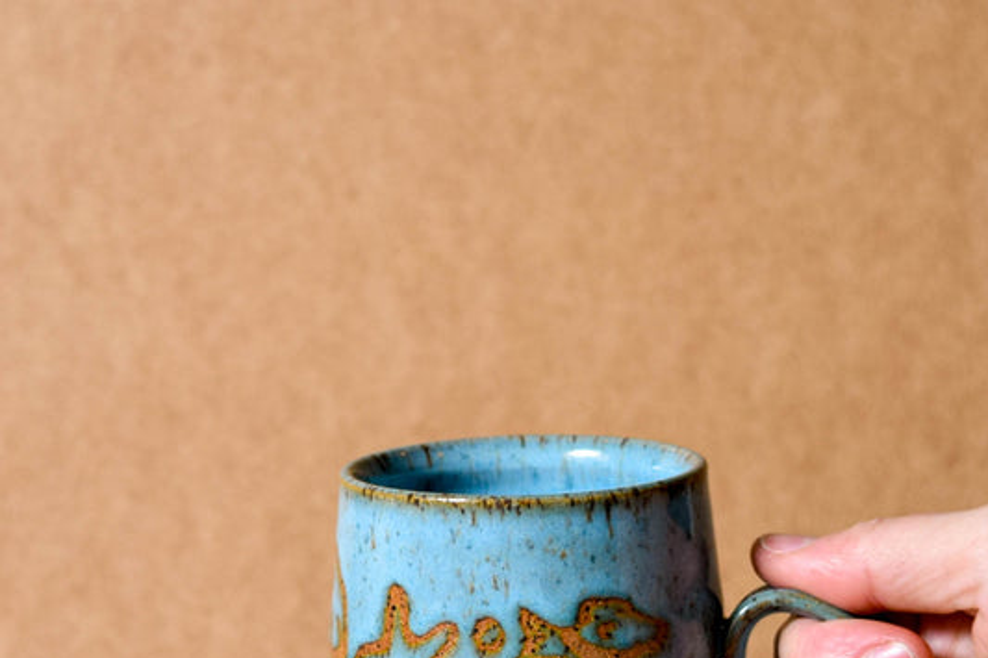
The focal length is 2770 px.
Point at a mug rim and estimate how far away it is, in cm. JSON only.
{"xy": [545, 497], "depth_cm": 52.5}
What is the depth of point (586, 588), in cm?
53.2
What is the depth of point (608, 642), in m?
0.536
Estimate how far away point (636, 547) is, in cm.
53.4
